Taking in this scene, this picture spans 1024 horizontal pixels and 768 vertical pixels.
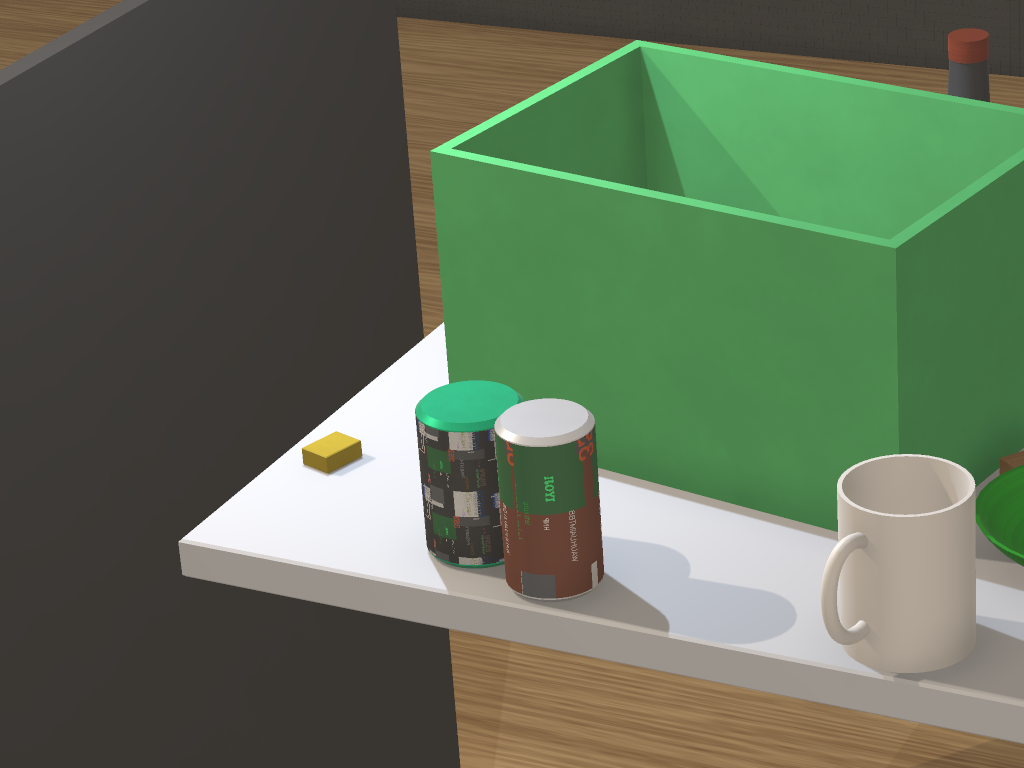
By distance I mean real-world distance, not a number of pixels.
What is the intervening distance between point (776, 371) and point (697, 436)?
9.3 centimetres

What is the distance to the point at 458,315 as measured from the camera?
234.8 centimetres

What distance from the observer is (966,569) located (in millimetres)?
2024

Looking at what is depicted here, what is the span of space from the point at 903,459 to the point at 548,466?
0.750 feet

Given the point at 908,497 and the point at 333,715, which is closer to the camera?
the point at 908,497

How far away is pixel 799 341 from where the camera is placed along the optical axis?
2.168 metres

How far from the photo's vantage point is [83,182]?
100.49 inches

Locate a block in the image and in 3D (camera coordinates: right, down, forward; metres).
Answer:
(332, 452), at (-0.130, 0.049, 2.342)

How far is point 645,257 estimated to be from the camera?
7.285 feet

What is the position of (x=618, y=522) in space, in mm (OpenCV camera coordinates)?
(74, 96, 2245)

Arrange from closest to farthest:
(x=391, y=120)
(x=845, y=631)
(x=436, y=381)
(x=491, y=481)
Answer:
(x=845, y=631) < (x=491, y=481) < (x=436, y=381) < (x=391, y=120)

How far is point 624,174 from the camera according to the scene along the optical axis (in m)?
2.493

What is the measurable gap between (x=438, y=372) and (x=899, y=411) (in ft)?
1.531

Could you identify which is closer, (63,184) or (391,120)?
(63,184)

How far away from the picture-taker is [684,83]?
2.462 metres

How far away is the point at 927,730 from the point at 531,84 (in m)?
2.250

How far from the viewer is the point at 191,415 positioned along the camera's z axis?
2.746 metres

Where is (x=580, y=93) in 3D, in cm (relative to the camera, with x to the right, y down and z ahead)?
(5.1, -21.7, 242.2)

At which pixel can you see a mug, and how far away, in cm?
(903, 564), 200.4 cm
